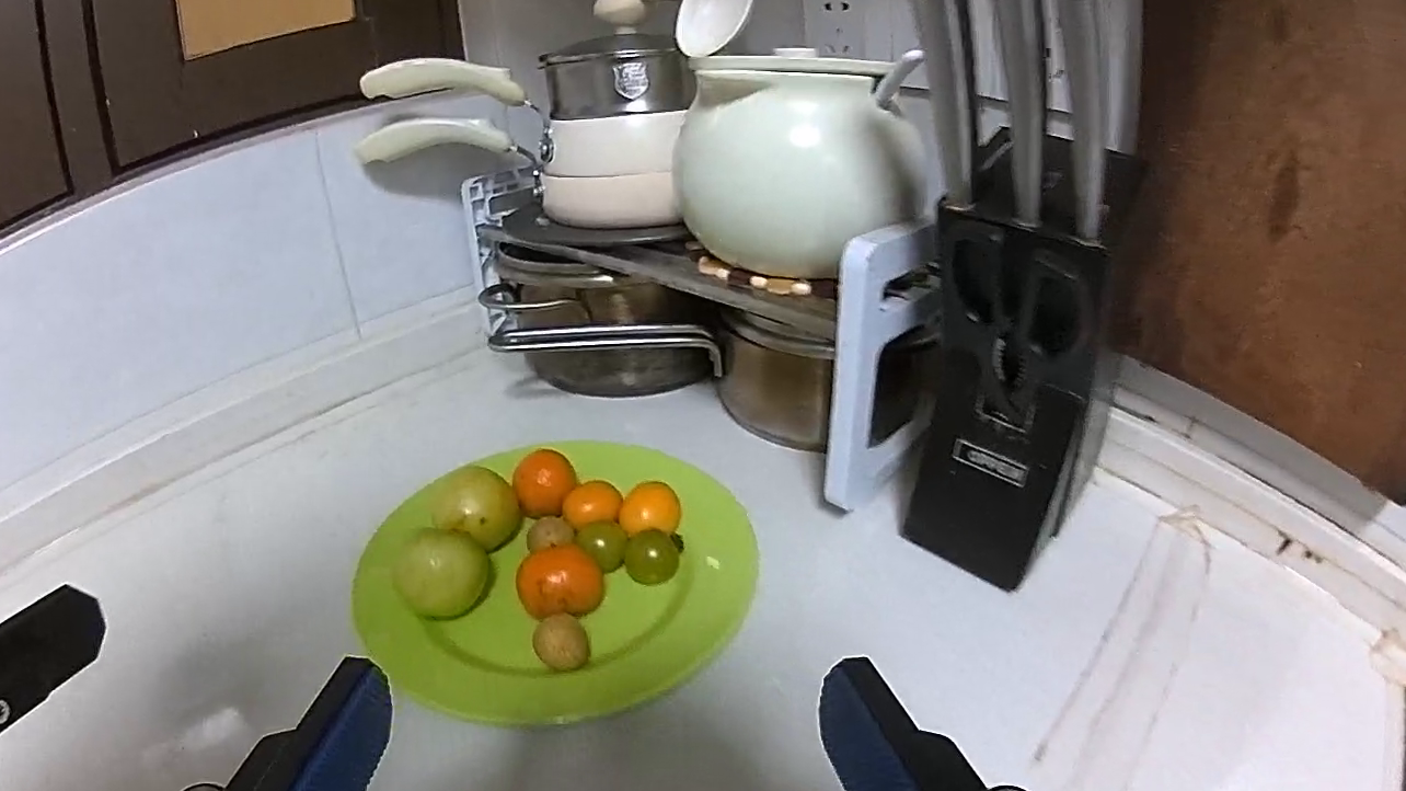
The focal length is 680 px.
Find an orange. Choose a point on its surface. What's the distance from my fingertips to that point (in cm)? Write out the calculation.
Where the fingertips would meet: at (611, 663), depth ≈ 12.9 cm
Orange: at (555, 582), depth ≈ 32.1 cm
Ahead = object depth - fingertip depth = 32.1 - 12.9 = 19.2 cm
Right of the fingertips ≈ -2.5 cm
Down from the fingertips ≈ 1.4 cm
Total distance = √(ahead² + right² + down²) = √(19.2² + (-2.5)² + 1.4²) = 19.4 cm
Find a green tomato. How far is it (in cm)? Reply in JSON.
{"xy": [653, 557], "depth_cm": 34.5}
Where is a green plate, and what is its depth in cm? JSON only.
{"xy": [653, 635], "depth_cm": 31.9}
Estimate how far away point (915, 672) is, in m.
0.292
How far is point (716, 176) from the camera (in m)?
0.341
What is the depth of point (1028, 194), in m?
0.219
